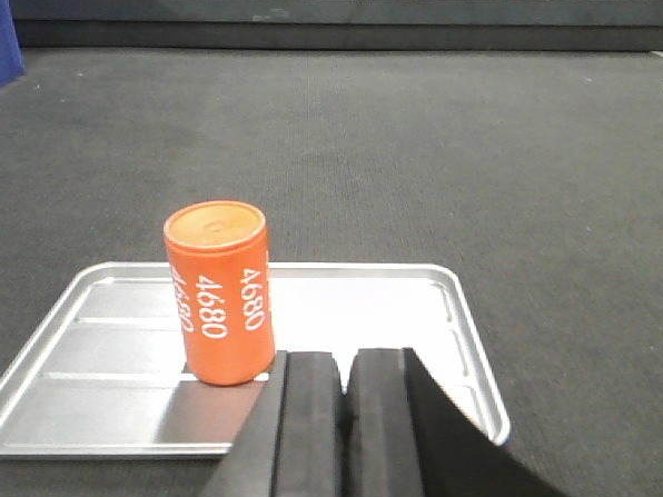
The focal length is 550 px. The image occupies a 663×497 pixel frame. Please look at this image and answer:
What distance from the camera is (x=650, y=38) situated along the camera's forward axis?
2.869 ft

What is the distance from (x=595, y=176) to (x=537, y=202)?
8.6 centimetres

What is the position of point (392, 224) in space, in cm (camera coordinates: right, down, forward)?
(4.6, -1.9, 41.5)

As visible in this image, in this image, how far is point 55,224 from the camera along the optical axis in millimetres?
407

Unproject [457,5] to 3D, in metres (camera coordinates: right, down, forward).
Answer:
(0.197, -0.381, 0.855)

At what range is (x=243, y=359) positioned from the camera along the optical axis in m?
0.268

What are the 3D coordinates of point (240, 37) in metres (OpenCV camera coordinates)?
(-0.142, -0.332, 0.861)

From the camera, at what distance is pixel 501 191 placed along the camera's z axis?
1.521 ft

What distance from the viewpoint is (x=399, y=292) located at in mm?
340

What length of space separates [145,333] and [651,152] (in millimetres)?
493

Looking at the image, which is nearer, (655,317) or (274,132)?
(655,317)

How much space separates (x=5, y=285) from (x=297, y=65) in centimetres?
55.9

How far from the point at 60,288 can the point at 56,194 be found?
0.138 m

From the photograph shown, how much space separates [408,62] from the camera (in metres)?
0.815

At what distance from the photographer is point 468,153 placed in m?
0.533

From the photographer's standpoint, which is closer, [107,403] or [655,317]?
[107,403]

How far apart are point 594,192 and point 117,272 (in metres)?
0.378

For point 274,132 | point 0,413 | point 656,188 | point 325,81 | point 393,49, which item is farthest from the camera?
point 393,49

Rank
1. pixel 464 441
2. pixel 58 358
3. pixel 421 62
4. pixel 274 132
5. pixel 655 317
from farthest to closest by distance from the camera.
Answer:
pixel 421 62
pixel 274 132
pixel 655 317
pixel 58 358
pixel 464 441

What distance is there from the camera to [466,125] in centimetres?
59.8

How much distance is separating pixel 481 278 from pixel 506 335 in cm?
5.5

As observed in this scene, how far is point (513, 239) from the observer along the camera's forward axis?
398 mm

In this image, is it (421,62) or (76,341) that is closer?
(76,341)
